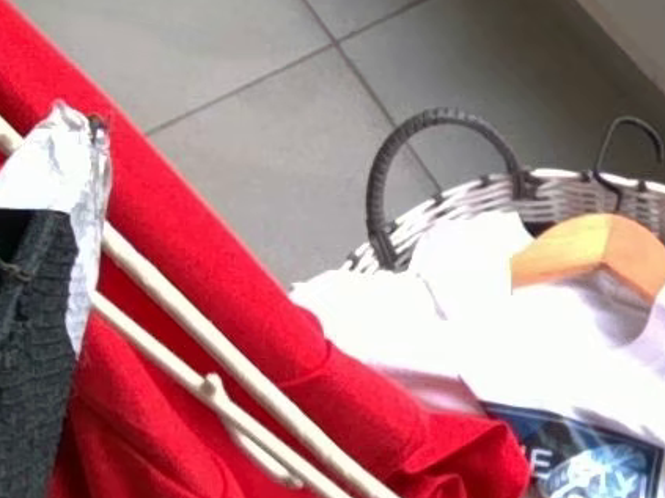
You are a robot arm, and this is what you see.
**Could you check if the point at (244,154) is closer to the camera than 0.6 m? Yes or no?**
no

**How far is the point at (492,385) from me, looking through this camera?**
0.680 m

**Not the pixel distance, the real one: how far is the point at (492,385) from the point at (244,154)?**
0.659 m

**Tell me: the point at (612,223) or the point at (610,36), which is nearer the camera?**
the point at (612,223)

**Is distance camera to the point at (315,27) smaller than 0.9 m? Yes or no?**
no

